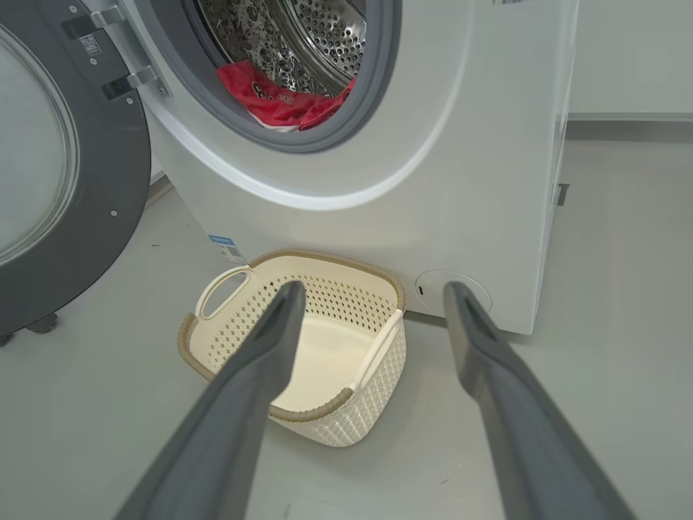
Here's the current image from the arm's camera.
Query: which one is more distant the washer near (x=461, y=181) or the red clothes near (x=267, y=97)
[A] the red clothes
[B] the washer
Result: [A]
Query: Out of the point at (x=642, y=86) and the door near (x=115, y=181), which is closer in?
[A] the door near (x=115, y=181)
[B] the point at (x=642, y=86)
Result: [A]
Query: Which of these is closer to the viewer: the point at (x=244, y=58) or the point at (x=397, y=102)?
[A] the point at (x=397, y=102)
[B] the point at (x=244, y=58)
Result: [A]
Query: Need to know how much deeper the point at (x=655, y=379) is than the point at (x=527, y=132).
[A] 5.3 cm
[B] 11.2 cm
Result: [B]
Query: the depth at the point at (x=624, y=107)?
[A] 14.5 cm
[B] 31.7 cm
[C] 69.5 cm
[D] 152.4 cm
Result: [C]
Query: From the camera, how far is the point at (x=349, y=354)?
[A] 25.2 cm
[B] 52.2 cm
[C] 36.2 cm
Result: [B]
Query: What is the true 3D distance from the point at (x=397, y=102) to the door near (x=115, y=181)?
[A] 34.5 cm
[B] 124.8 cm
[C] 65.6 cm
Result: [A]
